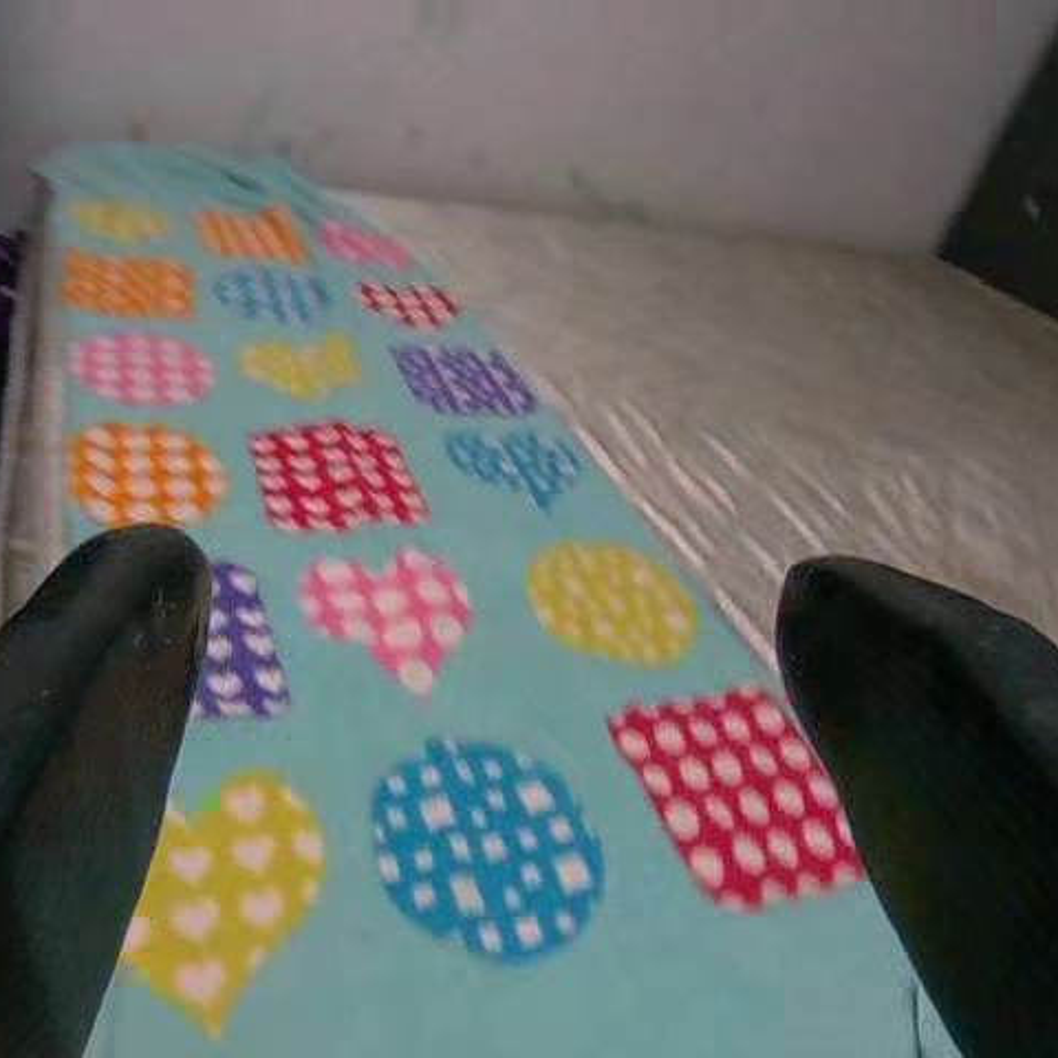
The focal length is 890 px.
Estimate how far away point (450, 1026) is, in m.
0.398
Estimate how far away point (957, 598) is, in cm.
8.2
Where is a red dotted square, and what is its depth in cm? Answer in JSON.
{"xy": [737, 787], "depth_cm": 54.8}
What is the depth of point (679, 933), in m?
0.460
